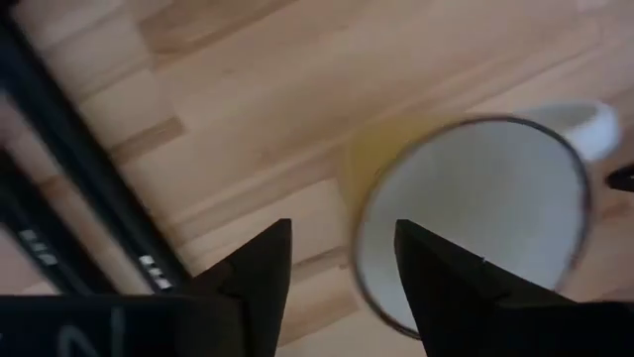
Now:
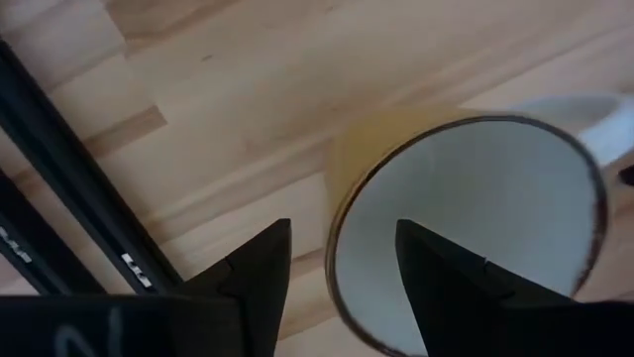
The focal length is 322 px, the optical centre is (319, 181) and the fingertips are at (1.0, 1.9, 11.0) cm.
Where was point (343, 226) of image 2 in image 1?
[360, 225]
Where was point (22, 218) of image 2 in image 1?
[47, 222]
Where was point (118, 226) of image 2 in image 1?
[137, 229]
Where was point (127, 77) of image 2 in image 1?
[152, 90]
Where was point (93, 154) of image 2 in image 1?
[117, 161]
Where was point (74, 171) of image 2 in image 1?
[101, 176]
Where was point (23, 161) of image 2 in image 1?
[51, 168]
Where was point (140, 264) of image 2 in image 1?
[159, 266]
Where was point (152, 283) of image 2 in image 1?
[171, 284]
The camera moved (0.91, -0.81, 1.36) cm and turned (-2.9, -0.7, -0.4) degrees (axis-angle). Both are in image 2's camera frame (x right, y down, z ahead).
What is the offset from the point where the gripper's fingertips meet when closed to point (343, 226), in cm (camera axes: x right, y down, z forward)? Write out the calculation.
Same point in image 1: (360, 225)
Lens distortion: small
Without the rotation = (360, 225) rotated by (2.9, 0.7, 0.4) degrees = (364, 209)
Parallax in x = 364 - 343 = 21 px
Pixels from centre = 364 - 319 = 45 px
Depth = (focal length · move right - pixels from centre · move ahead) / parallax = (322 · 0.91 - 45 · 1.36) / 21 = (293.02 - 61.2) / 21 = 231.82 / 21 = 11.0 cm
Right of the camera = (x - centre x) · depth / focal length = (343 - 319) · 11.0 / 322 = 0.8 cm
Down from the camera = (y - centre y) · depth / focal length = (226 - 181) · 11.0 / 322 = 1.5 cm
Offset = (right, down, depth) - fingertips = (0.8, 1.5, 11.0) - (1.0, 1.9, 11.0) = (-0.2, -0.4, 0.0) cm
Between the fingers? yes
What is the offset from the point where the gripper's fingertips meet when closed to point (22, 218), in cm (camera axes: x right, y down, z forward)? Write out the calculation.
Same point in image 1: (47, 222)
Lens distortion: small
Without the rotation = (47, 222) rotated by (2.9, 0.7, 0.4) degrees = (55, 203)
Parallax in x = 55 - 22 = 33 px
Pixels from centre = 55 - 319 = -264 px
Depth = (focal length · move right - pixels from centre · move ahead) / parallax = (322 · 0.91 - (-264) · 1.36) / 33 = (293.02 - (-359.04)) / 33 = 652.06 / 33 = 19.8 cm
Right of the camera ≈ -18.5 cm
Down from the camera ≈ 2.3 cm
Offset = (right, down, depth) - fingertips = (-18.5, 2.3, 19.8) - (1.0, 1.9, 11.0) = (-19.5, 0.4, 8.8) cm
Between the fingers? no
